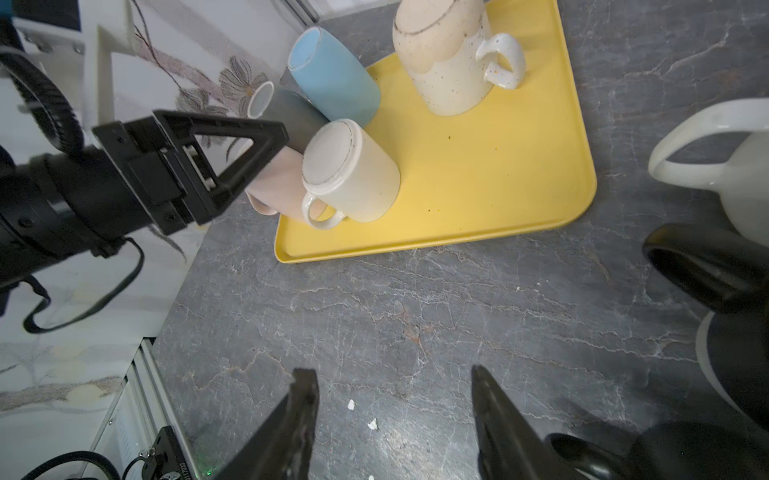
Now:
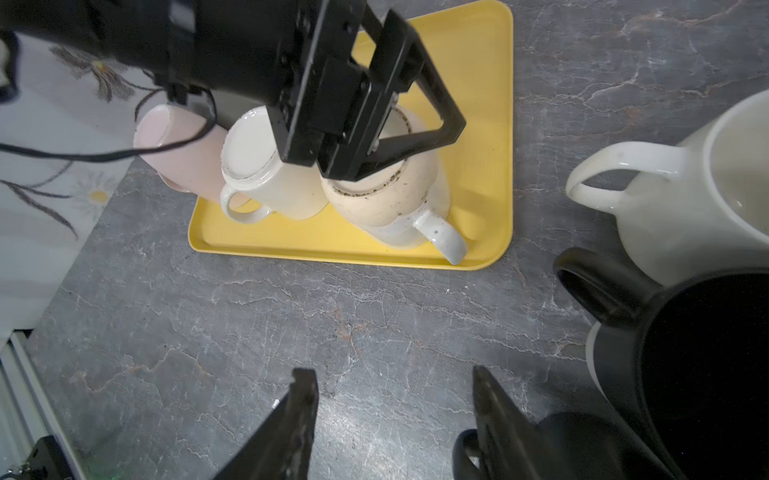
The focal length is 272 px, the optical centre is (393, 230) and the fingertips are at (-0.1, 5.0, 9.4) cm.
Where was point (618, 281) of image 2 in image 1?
[729, 252]
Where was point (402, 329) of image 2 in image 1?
[471, 329]
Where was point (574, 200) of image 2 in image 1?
[660, 180]
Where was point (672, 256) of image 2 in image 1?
out of view
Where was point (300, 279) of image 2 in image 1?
[368, 285]
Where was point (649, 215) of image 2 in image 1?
[765, 183]
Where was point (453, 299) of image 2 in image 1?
[524, 296]
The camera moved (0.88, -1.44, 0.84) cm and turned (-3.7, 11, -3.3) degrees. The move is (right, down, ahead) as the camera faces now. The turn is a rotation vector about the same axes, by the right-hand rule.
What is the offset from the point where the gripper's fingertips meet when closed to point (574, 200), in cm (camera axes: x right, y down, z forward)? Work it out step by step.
Match in image 1: (660, 180)
Lens distortion: small
With the camera's turn undone = (660, 180) rotated by (3.7, -11, 3.3) degrees = (577, 182)
Parallax in y = 182 − 200 = -18 px
Pixels from centre = 182 − 230 = -48 px
Depth = (focal length × move down − pixels from centre × move ahead) ÷ parallax = (272 × (-1.44) − (-48) × 0.84) ÷ (-18) = (-391.68 − (-40.32)) ÷ (-18) = -351.36 ÷ (-18) = 19.5 cm
Right of the camera ≈ 12.9 cm
Down from the camera ≈ -2.0 cm
Offset = (right, down, depth) − fingertips = (12.9, -2.0, 19.5) − (-0.1, 5.0, 9.4) = (13.0, -7.0, 10.1) cm
Between the fingers? no
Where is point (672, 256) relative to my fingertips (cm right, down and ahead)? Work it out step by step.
Match in image 1: out of view, so can't triangulate
Depth by eye ≈ 15.3 cm
Right of the camera = (x − centre x) × depth ÷ focal length = (672 − 393) × 15.3 ÷ 272 = 15.7 cm
Down from the camera = (y − centre y) × depth ÷ focal length = (256 − 230) × 15.3 ÷ 272 = 1.5 cm
Offset = (right, down, depth) − fingertips = (15.7, 1.5, 15.3) − (-0.1, 5.0, 9.4) = (15.8, -3.5, 5.9) cm
Between the fingers? no
